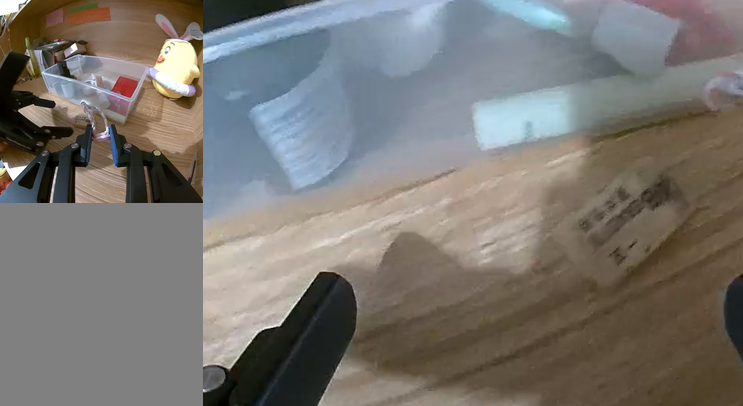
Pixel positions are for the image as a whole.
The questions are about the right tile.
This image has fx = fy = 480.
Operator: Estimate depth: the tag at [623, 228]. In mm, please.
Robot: The tag at [623, 228] sits about 143 mm away.
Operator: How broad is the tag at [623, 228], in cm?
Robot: I'd put it at 2.6 cm.
